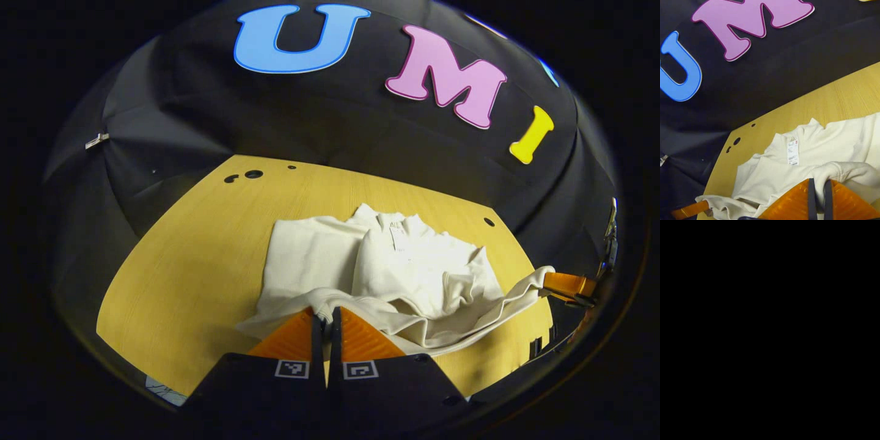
[request] From the garment at 838,153, how far is the point at 797,57?
[reply] 0.404 metres
[request] From the point at 739,167, how far is the point at 793,5?
[reply] 0.666 metres
[request] From the point at 731,88, how far is the point at 720,105?
[reply] 0.132 metres
